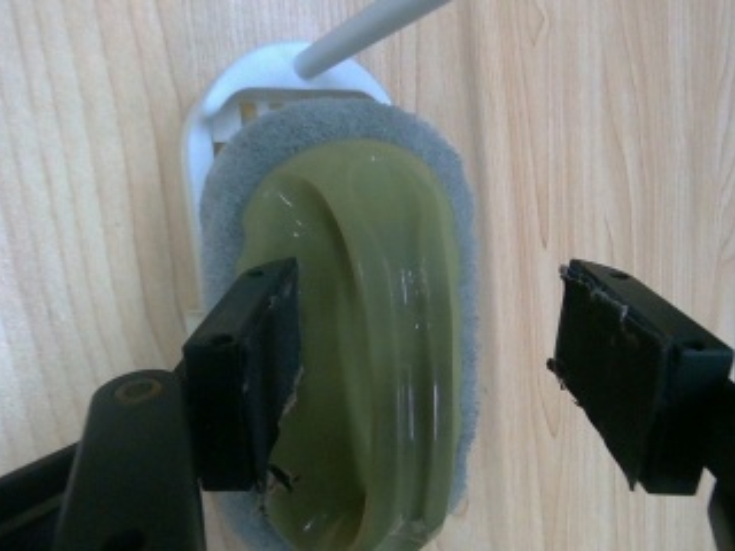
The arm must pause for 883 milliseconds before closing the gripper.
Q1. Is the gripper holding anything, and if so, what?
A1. No, its jaws are open and it isn't gripping anything.

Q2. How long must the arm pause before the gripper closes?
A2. 883 milliseconds

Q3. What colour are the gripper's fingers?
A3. Black

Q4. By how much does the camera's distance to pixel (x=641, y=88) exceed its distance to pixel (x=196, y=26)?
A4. 4.1 in

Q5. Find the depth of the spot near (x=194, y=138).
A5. 5.4 in

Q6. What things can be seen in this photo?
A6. A grey scrubbing pad with a see-through green handle, a white plastic piece with a rod, the black gripper fingers and a wood-grain surface.

